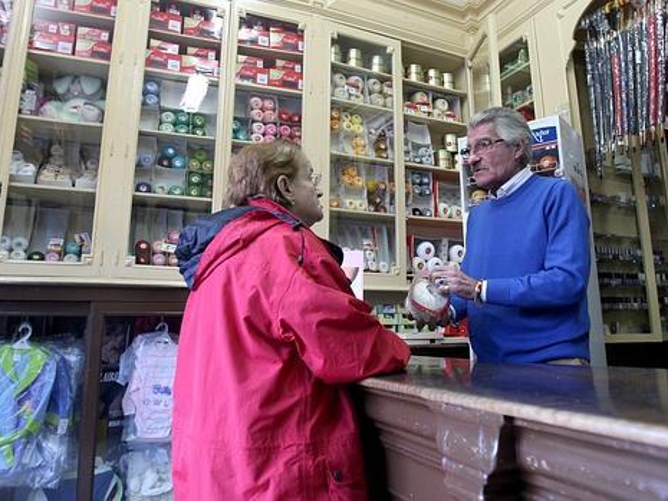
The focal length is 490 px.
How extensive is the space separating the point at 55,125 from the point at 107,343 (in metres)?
1.08

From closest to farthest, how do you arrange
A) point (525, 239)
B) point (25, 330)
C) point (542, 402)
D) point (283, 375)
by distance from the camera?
point (542, 402), point (283, 375), point (525, 239), point (25, 330)

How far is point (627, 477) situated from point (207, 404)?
0.64m

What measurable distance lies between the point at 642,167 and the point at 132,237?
276 cm

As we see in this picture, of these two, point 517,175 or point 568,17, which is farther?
point 568,17

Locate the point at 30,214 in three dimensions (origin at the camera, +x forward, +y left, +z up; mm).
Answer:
(2338, 1425, 169)

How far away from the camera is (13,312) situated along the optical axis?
2.04 m

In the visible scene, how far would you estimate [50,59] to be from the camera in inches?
95.8

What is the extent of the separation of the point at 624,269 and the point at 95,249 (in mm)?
2637

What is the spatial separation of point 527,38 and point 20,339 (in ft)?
9.91

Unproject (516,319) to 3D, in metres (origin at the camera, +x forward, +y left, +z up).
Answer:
(1.23, -0.47, -0.18)

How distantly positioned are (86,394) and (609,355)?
95.8 inches

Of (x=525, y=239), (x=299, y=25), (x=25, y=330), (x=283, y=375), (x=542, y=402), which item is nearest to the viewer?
(x=542, y=402)

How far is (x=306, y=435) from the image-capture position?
2.51 ft

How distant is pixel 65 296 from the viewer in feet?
6.87

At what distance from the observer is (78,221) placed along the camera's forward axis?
240cm

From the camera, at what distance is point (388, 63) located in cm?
312

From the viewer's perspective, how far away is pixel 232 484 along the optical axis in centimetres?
76

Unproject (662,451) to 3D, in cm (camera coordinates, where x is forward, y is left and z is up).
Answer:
(33, -23, -14)

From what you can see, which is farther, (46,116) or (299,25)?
(299,25)

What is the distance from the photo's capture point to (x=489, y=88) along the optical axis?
9.56 feet

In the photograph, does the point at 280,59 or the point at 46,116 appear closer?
the point at 46,116

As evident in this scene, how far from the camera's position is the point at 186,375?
93 centimetres
